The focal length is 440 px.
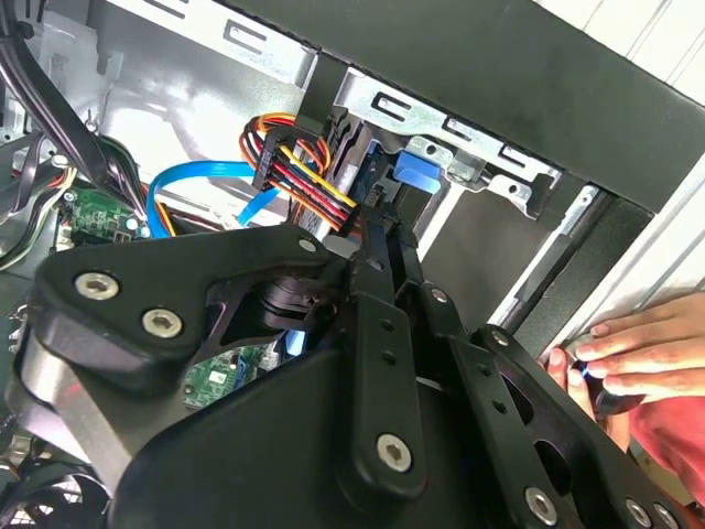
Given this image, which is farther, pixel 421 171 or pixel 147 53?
pixel 147 53

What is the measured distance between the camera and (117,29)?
263 millimetres

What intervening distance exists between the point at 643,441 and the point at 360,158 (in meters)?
0.678

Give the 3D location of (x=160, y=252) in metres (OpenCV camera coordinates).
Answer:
(-0.036, -0.002, 0.083)

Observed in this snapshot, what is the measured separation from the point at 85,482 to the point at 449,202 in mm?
372

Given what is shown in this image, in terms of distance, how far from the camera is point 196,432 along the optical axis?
0.199 feet

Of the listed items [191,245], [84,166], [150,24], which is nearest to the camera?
[191,245]

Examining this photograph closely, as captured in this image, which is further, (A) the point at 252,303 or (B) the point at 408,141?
(B) the point at 408,141

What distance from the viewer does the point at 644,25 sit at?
0.287m

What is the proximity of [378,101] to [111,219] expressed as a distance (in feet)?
0.805

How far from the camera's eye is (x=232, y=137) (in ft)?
0.986

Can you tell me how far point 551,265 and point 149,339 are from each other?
0.149 m

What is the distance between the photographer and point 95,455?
6.5cm

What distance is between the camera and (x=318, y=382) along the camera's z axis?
0.256 feet

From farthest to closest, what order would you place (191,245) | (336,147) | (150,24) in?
(150,24) → (336,147) → (191,245)

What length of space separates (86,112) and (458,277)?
8.81 inches

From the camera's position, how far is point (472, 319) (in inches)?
8.80

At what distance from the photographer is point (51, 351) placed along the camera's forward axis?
0.067 metres

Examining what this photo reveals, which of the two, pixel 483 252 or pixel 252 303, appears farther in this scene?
pixel 483 252

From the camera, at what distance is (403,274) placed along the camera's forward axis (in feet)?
0.423

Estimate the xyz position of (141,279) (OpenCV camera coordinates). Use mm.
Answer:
(-36, 3, 75)

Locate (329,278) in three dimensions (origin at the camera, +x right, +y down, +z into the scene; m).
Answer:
(-0.005, 0.004, 0.112)

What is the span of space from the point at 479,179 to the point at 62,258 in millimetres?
136
